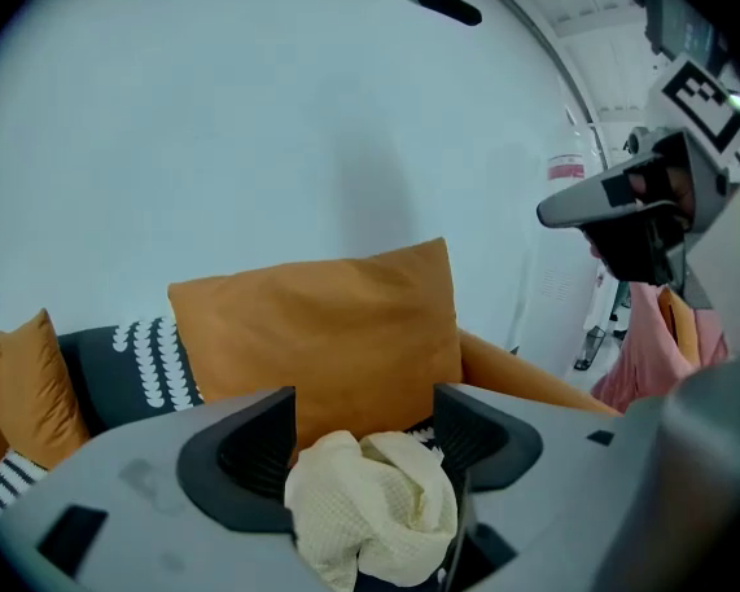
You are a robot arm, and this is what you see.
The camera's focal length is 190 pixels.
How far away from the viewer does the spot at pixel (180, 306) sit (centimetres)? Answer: 22.8 centimetres
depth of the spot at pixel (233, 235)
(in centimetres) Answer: 34.0 centimetres
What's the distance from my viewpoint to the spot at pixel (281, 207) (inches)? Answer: 14.6 inches
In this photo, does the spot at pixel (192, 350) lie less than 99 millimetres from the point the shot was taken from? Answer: no
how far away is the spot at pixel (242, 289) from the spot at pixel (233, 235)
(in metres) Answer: 0.165 metres
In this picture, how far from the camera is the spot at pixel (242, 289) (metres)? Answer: 0.261 metres
